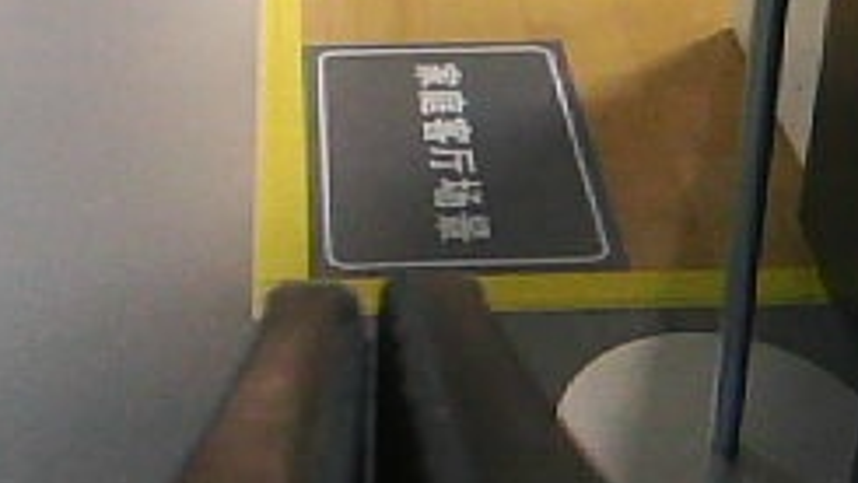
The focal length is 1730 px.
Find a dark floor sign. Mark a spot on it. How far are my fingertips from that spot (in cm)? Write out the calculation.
Where the fingertips would meet: at (369, 421), depth ~ 12.0 cm
Dark floor sign: at (457, 155), depth ~ 183.7 cm
Ahead = object depth - fingertip depth = 183.7 - 12.0 = 171.7 cm
Right of the fingertips ~ 9.7 cm
Down from the fingertips ~ 14.7 cm
Straight-line distance = sqrt(ahead**2 + right**2 + down**2) = sqrt(171.7**2 + 9.7**2 + 14.7**2) = 172.6 cm
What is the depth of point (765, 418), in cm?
141.7
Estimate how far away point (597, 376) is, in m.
1.470
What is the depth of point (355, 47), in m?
2.048
